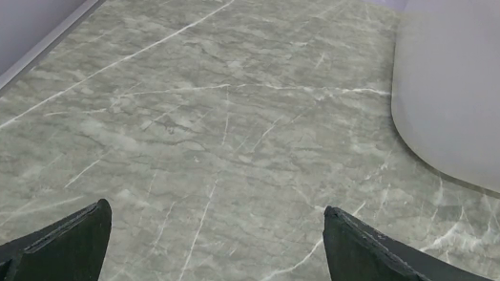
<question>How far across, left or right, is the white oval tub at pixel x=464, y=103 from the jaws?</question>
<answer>Right 15 cm</answer>
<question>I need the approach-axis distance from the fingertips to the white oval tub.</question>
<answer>10 cm</answer>
